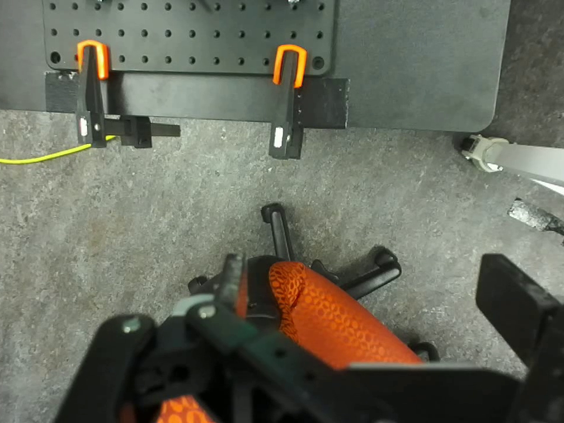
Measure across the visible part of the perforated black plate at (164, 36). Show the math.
True size ≈ 30.6 cm
Opposite edges: (45, 37), (332, 37)
Size in pixels = 332 − 45 = 287 px
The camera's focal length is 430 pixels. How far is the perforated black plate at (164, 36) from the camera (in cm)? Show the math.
Distance = focal length × true size ÷ size in pixels = 430 × 30.6 ÷ 287 = 45.8 cm
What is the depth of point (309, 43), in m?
0.421
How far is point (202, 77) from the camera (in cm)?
46.1
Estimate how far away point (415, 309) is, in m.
1.198
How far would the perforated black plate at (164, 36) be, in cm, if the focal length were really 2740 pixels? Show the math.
Distance = focal length × true size ÷ size in pixels = 2740 × 30.6 ÷ 287 = 292.1 cm
